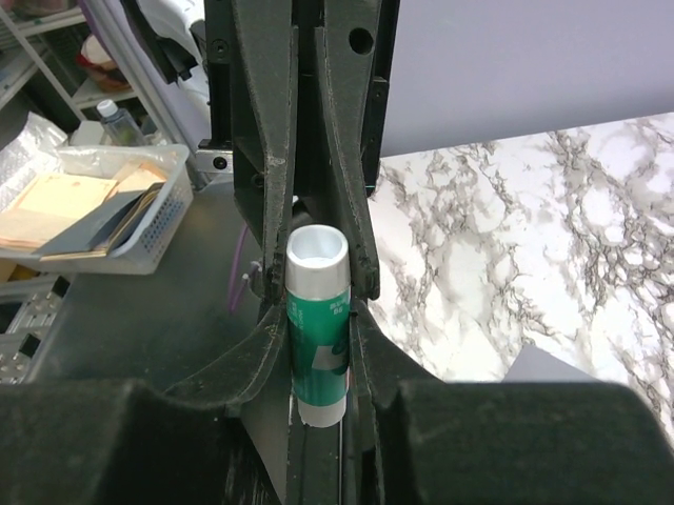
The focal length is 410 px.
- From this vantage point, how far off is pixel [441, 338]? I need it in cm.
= 53.3
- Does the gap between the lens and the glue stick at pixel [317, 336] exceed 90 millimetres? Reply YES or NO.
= YES
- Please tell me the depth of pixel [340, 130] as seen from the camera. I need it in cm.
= 12.7
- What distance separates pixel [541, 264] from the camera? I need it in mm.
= 568
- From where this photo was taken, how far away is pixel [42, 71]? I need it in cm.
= 216.3
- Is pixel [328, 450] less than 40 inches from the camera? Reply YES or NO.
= YES
